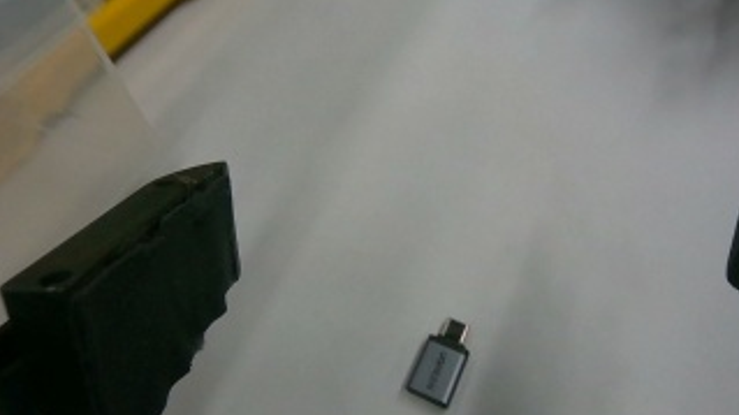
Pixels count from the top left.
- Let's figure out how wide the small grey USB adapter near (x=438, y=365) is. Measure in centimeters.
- 1.5 cm
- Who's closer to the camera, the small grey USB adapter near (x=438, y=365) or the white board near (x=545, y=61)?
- The small grey USB adapter
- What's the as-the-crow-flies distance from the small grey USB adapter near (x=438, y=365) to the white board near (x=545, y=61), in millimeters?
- 160 mm
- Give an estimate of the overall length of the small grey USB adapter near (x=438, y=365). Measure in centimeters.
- 2.7 cm
